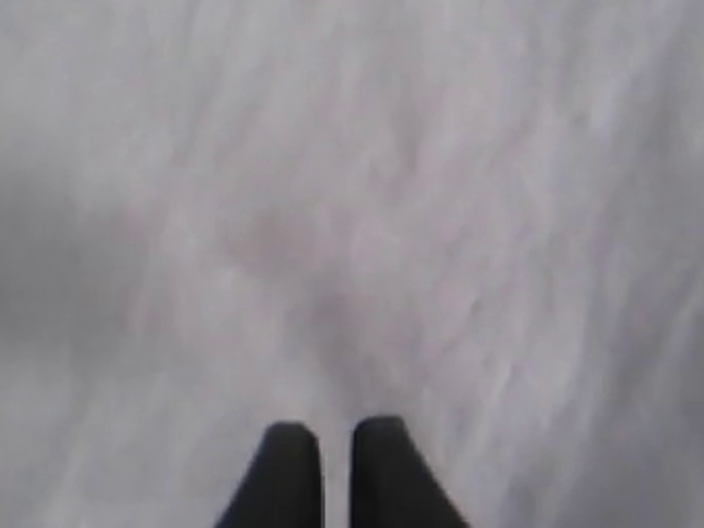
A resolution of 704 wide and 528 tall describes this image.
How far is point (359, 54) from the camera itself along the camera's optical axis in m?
0.13

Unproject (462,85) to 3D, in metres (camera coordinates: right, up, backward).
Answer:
(0.014, 0.023, -0.129)

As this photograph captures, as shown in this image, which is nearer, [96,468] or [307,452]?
[307,452]

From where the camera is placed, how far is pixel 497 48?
0.420ft

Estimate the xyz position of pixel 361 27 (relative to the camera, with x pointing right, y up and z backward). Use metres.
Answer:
(0.001, 0.030, -0.127)

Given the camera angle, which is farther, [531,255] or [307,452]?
[531,255]

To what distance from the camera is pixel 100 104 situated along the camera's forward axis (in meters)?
0.13

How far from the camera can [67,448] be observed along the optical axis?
5.78 inches

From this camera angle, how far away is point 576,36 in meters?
0.13

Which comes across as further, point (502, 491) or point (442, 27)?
point (502, 491)

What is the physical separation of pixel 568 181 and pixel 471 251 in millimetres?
16

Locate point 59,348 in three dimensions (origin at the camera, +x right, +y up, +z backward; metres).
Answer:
(-0.041, -0.012, -0.141)

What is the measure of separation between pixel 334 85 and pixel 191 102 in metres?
0.02

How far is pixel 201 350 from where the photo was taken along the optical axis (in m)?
0.14

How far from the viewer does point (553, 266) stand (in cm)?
13.8

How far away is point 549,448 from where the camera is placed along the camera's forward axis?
14.7 cm

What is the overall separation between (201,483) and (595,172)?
7.1cm

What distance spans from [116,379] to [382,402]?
0.04m

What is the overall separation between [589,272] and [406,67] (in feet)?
0.12

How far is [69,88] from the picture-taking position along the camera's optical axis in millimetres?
129
